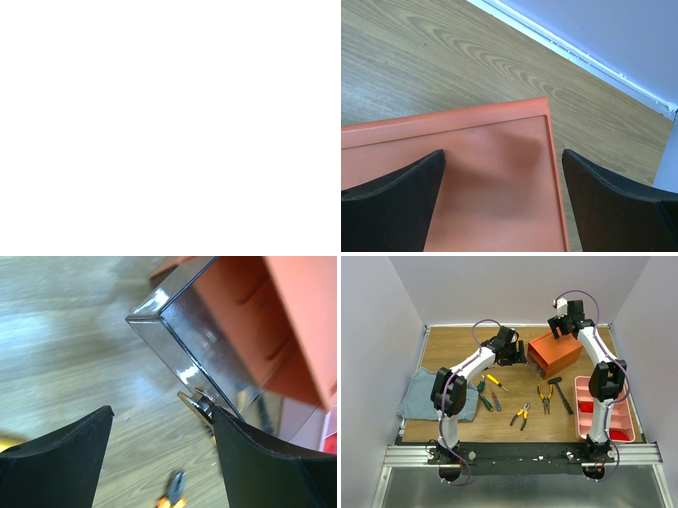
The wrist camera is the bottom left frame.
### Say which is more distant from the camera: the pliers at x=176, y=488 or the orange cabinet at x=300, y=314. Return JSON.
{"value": "pliers"}

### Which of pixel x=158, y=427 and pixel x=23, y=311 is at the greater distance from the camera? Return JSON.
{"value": "pixel x=158, y=427"}

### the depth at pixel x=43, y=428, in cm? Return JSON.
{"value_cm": 21.7}

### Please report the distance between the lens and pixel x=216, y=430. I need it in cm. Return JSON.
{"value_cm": 13.5}

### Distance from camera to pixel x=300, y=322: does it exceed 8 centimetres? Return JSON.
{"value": true}

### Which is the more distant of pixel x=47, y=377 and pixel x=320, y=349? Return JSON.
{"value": "pixel x=47, y=377"}

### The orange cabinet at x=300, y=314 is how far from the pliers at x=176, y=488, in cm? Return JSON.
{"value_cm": 28.1}

